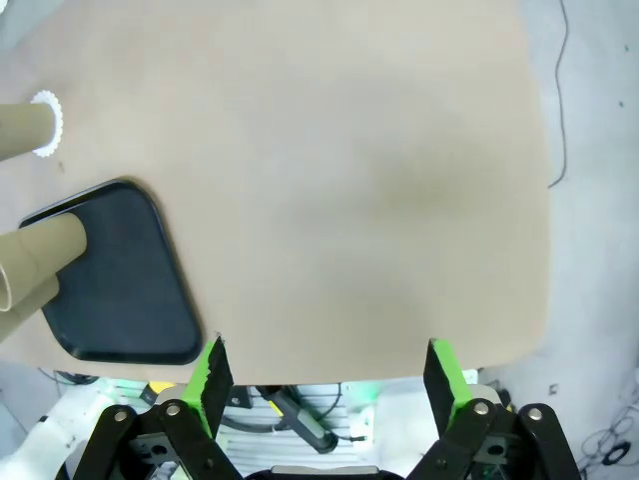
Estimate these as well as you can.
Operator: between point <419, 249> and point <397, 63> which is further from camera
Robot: point <419, 249>
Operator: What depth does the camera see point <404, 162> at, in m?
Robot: 0.337
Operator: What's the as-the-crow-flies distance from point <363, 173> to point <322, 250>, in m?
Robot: 0.093
